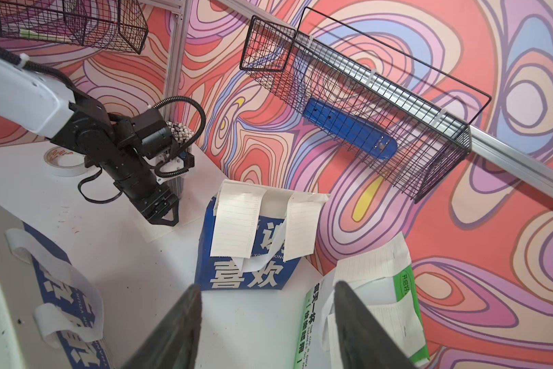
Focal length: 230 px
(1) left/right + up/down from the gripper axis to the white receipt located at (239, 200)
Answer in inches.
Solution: left 2.1 inches and down 5.1 inches
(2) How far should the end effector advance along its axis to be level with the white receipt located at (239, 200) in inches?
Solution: roughly 9.7 inches
